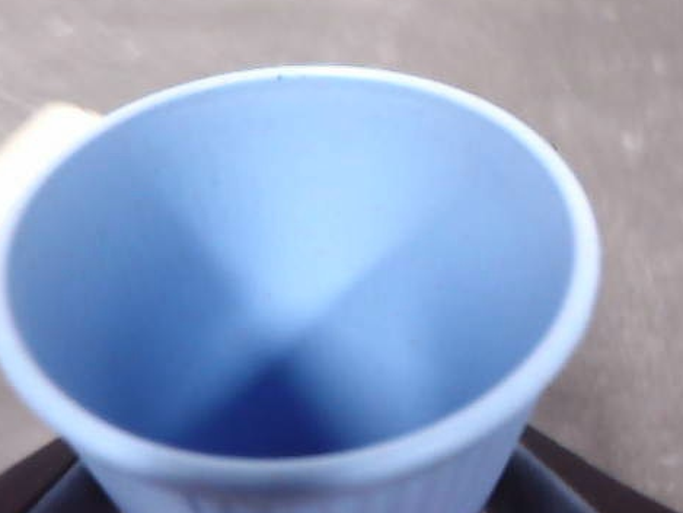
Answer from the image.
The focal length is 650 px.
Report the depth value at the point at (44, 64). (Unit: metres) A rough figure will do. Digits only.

0.46

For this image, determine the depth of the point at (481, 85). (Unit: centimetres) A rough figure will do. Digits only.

41

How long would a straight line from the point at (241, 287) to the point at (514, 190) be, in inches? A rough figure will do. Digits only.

2

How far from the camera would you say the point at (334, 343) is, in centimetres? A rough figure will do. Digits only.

13

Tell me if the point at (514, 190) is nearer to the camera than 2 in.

No

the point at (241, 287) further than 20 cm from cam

No

